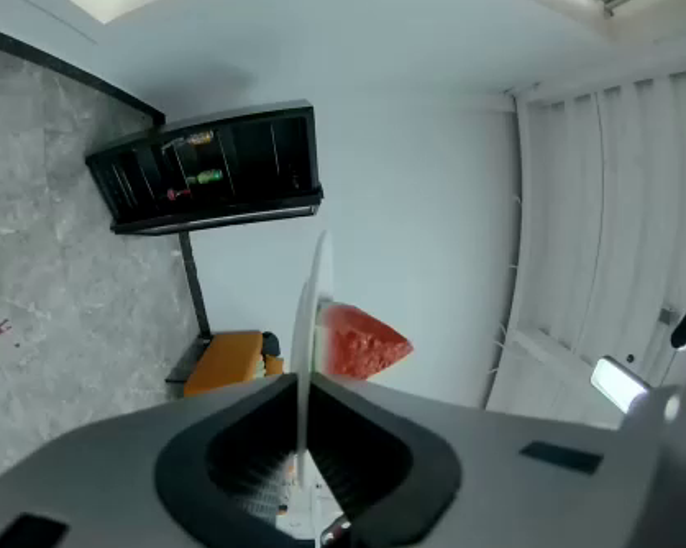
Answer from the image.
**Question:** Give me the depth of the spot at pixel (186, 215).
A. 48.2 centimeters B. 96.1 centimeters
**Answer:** B. 96.1 centimeters

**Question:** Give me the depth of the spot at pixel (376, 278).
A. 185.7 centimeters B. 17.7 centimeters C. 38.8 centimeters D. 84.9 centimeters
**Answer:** A. 185.7 centimeters

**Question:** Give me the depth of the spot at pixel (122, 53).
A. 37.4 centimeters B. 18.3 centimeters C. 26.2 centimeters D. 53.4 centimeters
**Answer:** D. 53.4 centimeters

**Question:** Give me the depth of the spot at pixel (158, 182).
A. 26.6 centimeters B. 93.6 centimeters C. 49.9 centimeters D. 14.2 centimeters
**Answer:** B. 93.6 centimeters

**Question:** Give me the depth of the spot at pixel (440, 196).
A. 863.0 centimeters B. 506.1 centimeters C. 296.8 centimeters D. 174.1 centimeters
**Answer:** D. 174.1 centimeters

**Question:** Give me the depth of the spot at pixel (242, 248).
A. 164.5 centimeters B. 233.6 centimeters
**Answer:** A. 164.5 centimeters

